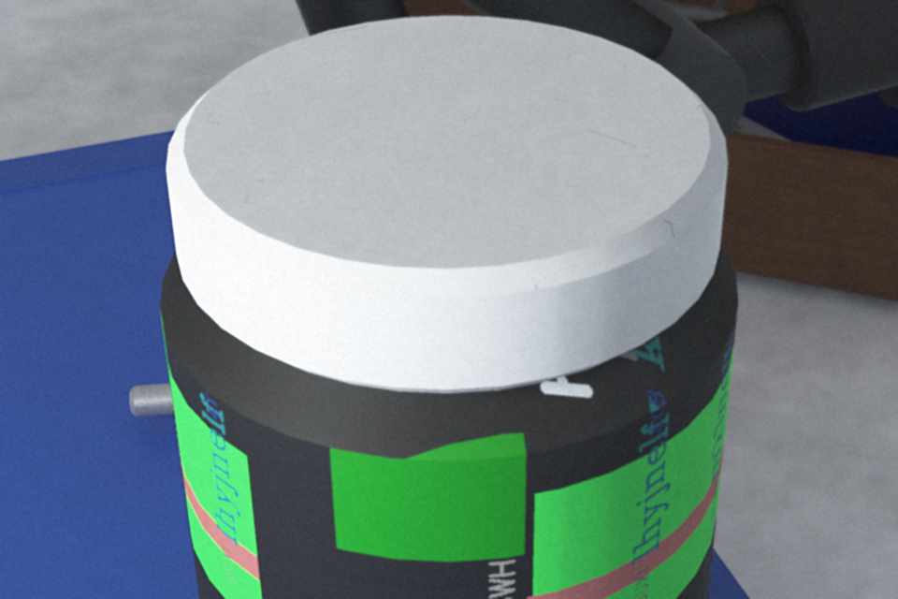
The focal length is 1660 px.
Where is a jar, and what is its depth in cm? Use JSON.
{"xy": [450, 318], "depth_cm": 16.0}
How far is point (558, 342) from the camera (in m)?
0.164
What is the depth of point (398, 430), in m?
0.168
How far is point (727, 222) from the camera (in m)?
1.308
